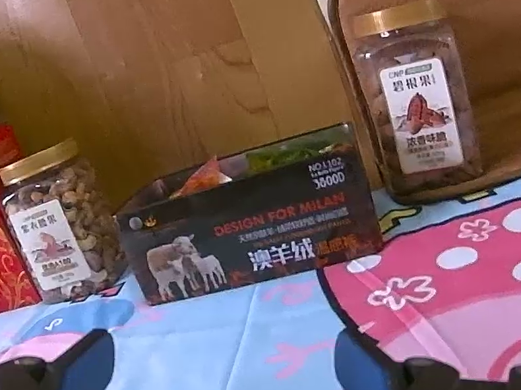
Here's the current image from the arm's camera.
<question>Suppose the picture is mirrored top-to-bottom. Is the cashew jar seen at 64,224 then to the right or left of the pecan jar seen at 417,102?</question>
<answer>Left.</answer>
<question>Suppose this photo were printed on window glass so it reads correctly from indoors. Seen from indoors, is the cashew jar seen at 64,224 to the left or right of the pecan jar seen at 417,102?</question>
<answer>Left.</answer>
